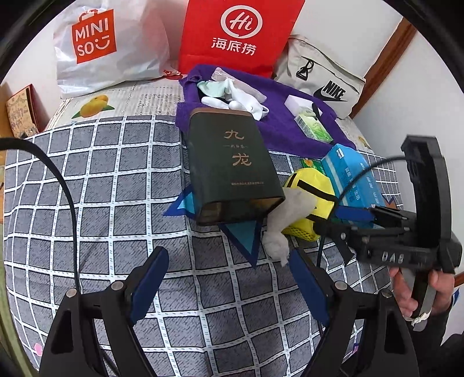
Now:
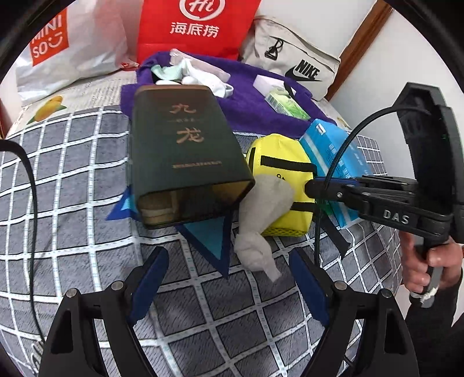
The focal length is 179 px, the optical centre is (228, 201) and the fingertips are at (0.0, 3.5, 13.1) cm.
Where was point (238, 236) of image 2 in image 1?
[266, 233]
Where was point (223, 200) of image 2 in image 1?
[257, 207]
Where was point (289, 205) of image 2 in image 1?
[305, 214]
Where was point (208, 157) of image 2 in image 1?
[255, 178]
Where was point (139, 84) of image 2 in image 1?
[193, 104]
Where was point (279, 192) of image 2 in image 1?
[298, 202]
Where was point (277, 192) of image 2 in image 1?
[297, 202]
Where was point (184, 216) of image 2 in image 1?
[226, 218]
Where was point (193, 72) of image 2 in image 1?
[235, 92]
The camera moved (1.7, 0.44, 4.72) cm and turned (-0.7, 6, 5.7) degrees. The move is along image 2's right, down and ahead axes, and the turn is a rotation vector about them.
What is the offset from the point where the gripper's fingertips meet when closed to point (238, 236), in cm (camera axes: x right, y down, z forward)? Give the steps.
In image 1: (266, 233)
Lens distortion: too large to triangulate
Depth ≈ 13.9 cm
Right of the camera = (x - centre x) · depth / focal length = (238 - 228) · 13.9 / 179 = 0.8 cm
Down from the camera = (y - centre y) · depth / focal length = (236 - 201) · 13.9 / 179 = 2.7 cm
Offset = (right, down, depth) - fingertips = (0.8, 2.7, 13.9) - (0.0, 3.5, 13.1) = (0.8, -0.8, 0.8) cm
Between the fingers? maybe
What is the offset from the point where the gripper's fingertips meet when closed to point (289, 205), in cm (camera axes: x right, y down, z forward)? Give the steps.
In image 1: (305, 214)
Lens distortion: small
Without the rotation = (305, 214) rotated by (0.7, -6, -5.7) degrees = (284, 205)
Shift in x = 284 - 289 = -5 px, too small to triangulate
Depth ≈ 15.5 cm
Right of the camera ≈ 5.5 cm
Down from the camera ≈ 0.3 cm
Offset = (right, down, depth) - fingertips = (5.5, 0.3, 15.5) - (0.0, 3.5, 13.1) = (5.5, -3.2, 2.4) cm
Between the fingers? no
